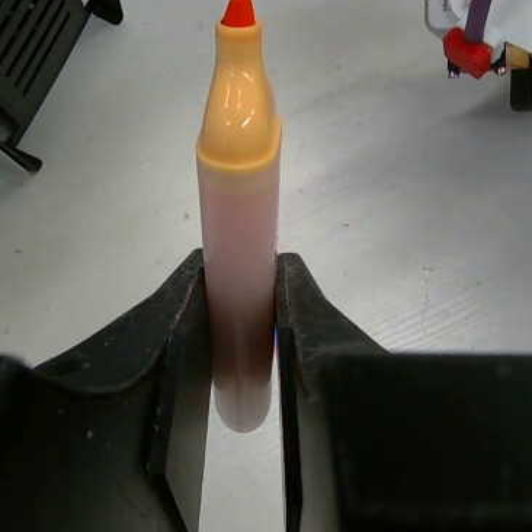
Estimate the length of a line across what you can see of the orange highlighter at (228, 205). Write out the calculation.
Actual span ≈ 1.4 cm
Endpoints: (201, 204), (277, 207)
Span in pixels = √((277 − 201)² + (207 − 204)²) = 76 px
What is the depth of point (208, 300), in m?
0.11
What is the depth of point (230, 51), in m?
0.09
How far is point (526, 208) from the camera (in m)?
0.36
